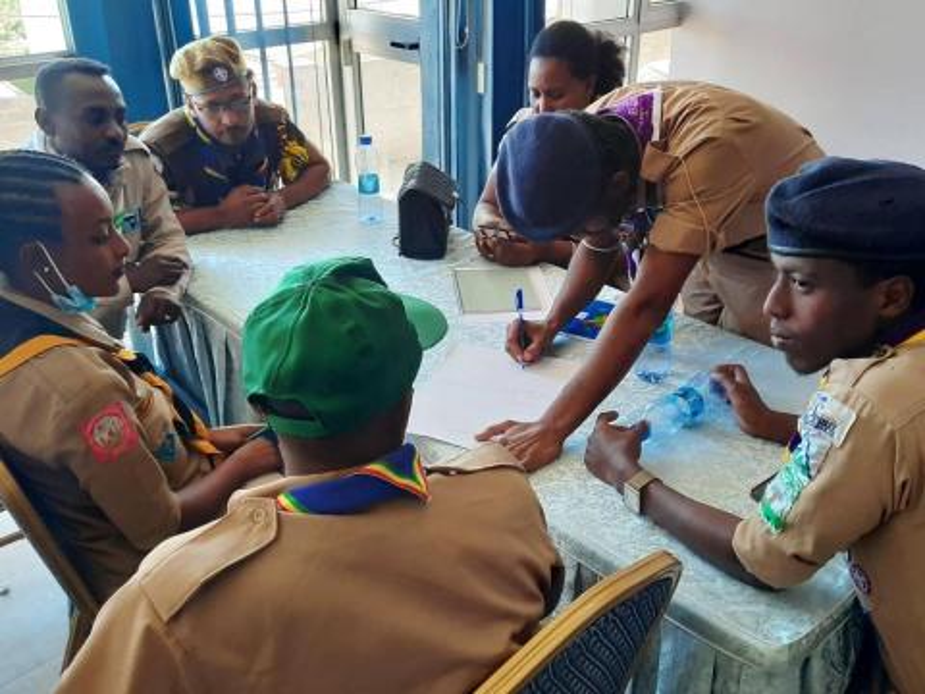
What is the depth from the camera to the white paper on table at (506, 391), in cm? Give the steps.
Opposite edges: (424, 358), (578, 368)
Real span across the line of sight ≈ 28.7 cm
Span in the image = sqrt((578 - 424)^2 + (368 - 358)^2) = 154 px
Focal length ≈ 810 px
Depth = focal length * real span / span in the image = 810 * 28.7 / 154 = 151.0 cm
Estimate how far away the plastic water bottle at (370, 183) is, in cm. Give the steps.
Opposite edges: (367, 133), (370, 223)
Real span across the line of sight ≈ 27.2 cm
Span in the image = sqrt((370 - 367)^2 + (223 - 133)^2) = 90 px
Depth = focal length * real span / span in the image = 810 * 27.2 / 90 = 244.8 cm
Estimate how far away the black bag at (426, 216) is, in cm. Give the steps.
Opposite edges: (433, 164), (416, 260)
Real span across the line of sight ≈ 25.6 cm
Span in the image = sqrt((433 - 416)^2 + (260 - 164)^2) = 97 px
Depth = focal length * real span / span in the image = 810 * 25.6 / 97 = 213.8 cm
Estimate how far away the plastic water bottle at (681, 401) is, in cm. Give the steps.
Opposite edges: (644, 416), (724, 397)
Real span across the line of sight ≈ 14.3 cm
Span in the image = sqrt((724 - 644)^2 + (416 - 397)^2) = 82 px
Depth = focal length * real span / span in the image = 810 * 14.3 / 82 = 141.3 cm
